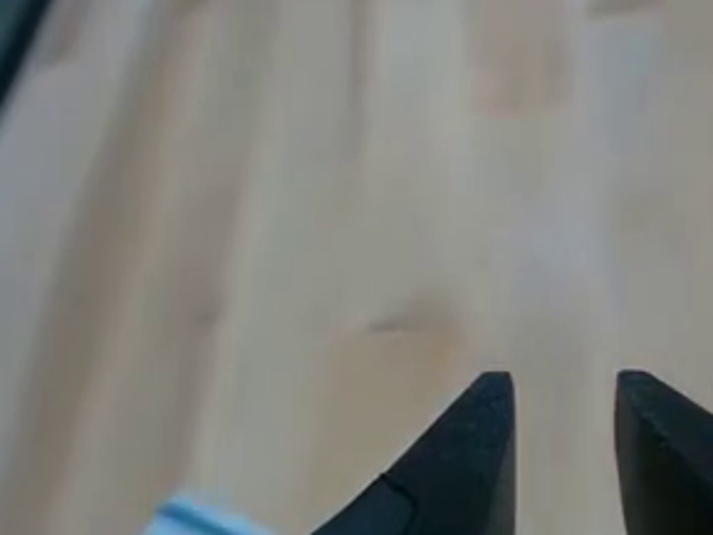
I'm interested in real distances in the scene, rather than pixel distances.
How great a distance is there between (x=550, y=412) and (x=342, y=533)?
182 millimetres

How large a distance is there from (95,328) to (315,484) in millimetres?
117

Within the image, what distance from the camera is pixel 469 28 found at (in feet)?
1.16

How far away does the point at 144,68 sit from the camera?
415mm

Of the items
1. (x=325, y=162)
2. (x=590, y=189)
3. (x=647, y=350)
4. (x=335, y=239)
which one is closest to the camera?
(x=647, y=350)

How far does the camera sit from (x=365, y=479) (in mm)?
245

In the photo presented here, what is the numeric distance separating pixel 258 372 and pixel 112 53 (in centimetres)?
22.3

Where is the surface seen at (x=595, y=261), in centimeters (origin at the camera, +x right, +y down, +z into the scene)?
(8.0, -0.2, 26.1)

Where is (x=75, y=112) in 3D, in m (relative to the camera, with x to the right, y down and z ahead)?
(-0.128, -0.072, 0.409)

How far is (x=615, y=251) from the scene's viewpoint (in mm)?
261

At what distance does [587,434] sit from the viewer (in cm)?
22.8

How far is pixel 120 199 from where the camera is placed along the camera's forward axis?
0.36 metres

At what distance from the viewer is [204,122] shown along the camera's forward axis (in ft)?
1.23

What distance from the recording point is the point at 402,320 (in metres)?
0.28

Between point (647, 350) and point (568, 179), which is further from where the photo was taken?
point (568, 179)

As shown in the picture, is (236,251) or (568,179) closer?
(568,179)

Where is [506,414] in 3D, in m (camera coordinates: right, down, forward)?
(0.017, 0.017, 0.090)

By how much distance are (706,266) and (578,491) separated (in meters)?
0.09

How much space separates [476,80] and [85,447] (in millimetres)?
201

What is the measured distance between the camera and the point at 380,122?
1.104 ft

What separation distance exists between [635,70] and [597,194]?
0.213 ft

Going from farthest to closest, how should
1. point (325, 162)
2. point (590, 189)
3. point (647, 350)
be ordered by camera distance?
point (325, 162), point (590, 189), point (647, 350)
